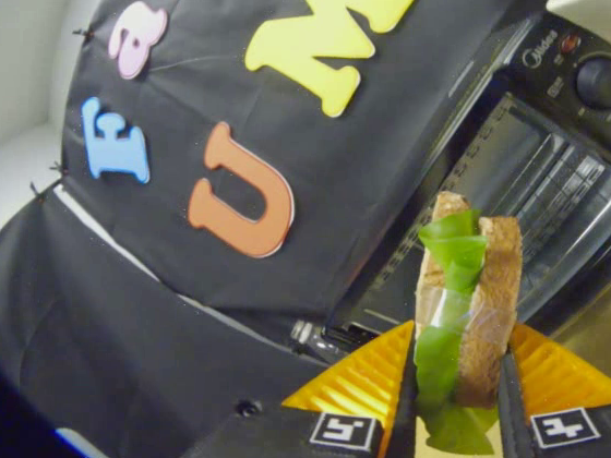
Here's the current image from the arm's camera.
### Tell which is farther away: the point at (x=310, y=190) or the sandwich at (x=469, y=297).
the point at (x=310, y=190)

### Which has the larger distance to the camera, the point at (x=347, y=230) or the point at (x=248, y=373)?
the point at (x=248, y=373)

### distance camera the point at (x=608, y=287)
roughly 7.9 inches

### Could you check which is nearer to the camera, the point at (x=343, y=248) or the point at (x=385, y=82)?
the point at (x=385, y=82)

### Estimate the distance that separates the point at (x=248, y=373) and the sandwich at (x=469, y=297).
roughly 38.4 inches

